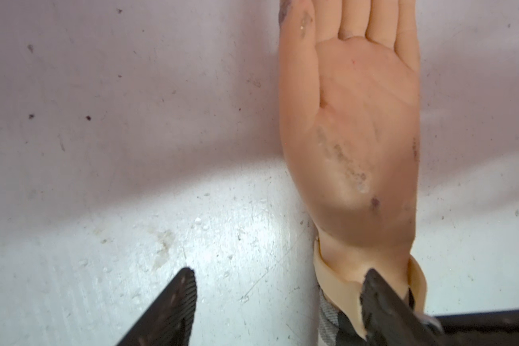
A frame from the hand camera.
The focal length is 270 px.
Lateral shift needed to align the end effector with the beige strap? A rough figure will do. Don't use digits.

Right by three centimetres.

Does the TCP fall short of the beige strap after 0.76 centimetres along its heading? Return a boolean.

True

The beige strap: does the gripper go up or down in its camera picture to point straight at it?

Down.

